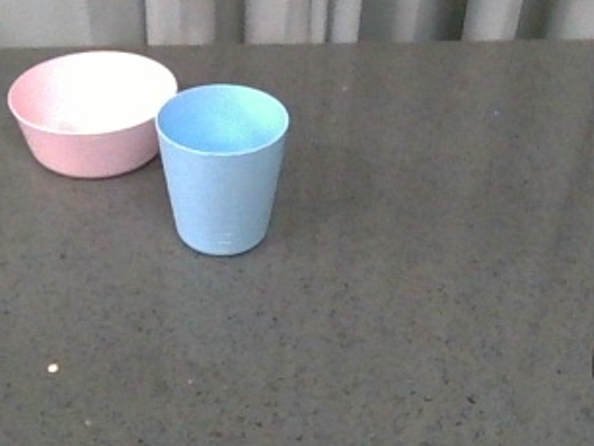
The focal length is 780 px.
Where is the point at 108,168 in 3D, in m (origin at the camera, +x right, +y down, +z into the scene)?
(-0.129, -0.037, 0.517)

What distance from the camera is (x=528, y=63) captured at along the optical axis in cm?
70.3

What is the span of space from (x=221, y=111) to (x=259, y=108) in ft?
0.089

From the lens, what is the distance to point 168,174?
1.455 feet

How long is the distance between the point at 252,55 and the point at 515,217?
28.9 centimetres

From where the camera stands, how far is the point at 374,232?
1.632 feet

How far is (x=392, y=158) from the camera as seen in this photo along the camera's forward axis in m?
0.565

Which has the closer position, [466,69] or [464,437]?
[464,437]

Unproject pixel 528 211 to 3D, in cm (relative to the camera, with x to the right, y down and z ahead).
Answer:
(14.9, -0.9, 52.4)

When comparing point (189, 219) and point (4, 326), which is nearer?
point (4, 326)

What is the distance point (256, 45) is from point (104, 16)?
0.466ft

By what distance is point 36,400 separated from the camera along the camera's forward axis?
0.375 metres

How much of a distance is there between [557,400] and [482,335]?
49 millimetres

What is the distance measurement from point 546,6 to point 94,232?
495 millimetres

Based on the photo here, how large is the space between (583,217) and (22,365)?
0.357m

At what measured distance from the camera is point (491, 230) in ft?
1.657

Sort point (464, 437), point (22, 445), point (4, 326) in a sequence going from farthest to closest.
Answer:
point (4, 326) > point (464, 437) > point (22, 445)

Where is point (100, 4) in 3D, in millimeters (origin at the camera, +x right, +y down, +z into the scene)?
(-177, -197, 672)

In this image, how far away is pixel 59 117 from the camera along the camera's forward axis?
56.6cm

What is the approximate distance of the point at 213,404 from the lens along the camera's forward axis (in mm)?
382

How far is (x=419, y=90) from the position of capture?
0.653 m

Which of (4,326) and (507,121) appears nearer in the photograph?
(4,326)

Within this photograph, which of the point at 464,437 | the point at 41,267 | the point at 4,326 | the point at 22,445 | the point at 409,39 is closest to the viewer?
the point at 22,445
